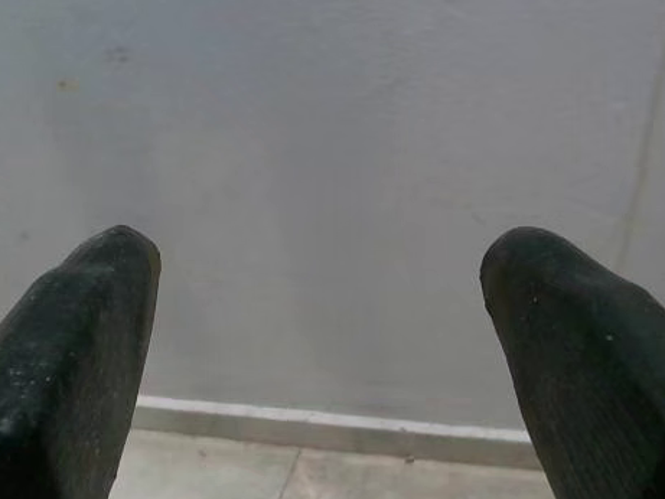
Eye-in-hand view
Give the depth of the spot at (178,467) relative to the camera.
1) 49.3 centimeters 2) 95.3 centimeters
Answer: 2) 95.3 centimeters
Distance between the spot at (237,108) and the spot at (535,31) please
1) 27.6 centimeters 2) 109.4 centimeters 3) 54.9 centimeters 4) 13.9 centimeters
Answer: 1) 27.6 centimeters
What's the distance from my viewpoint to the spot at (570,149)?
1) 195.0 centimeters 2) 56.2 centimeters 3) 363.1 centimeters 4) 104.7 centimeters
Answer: 2) 56.2 centimeters
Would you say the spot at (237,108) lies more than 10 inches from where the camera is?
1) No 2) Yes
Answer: 2) Yes
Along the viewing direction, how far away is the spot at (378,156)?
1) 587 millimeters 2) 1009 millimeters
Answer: 1) 587 millimeters
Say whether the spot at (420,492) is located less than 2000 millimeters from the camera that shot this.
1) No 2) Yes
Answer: 2) Yes
